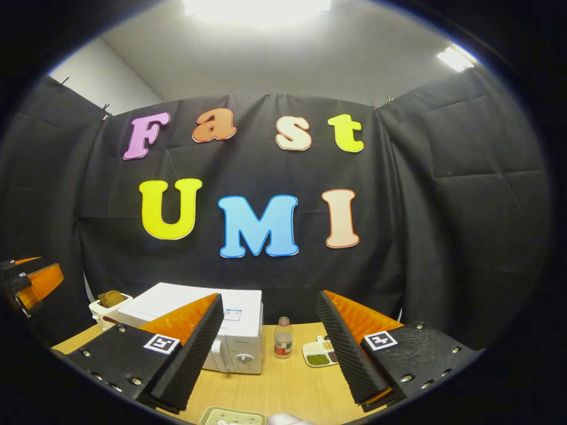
### From where this photo was taken, how far away is the spot at pixel (183, 82)? Answer in millimetres.
The spot at pixel (183, 82) has a depth from the camera of 1366 mm.

### Please report the distance between the lens and the small compartment dish @ (320, 352). Answer in millimetres.
The small compartment dish @ (320, 352) has a depth from the camera of 458 mm.

### I'd like the distance from the camera to the small bottle @ (283, 339). Answer in millimetres.
The depth at the small bottle @ (283, 339) is 440 mm.

### Determine whether the spot at pixel (367, 206) is positioned at a distance of less than 2000 mm from the camera.
Yes

### Which one is closer up, the spot at pixel (160, 251) or the spot at pixel (328, 103)?
Weighing the spot at pixel (160, 251) against the spot at pixel (328, 103) for camera distance, the nearer is the spot at pixel (160, 251).

### Please report the distance between the lens and the spot at pixel (273, 329). Answer in millimetres.
Measured from the camera, the spot at pixel (273, 329) is 639 mm away.

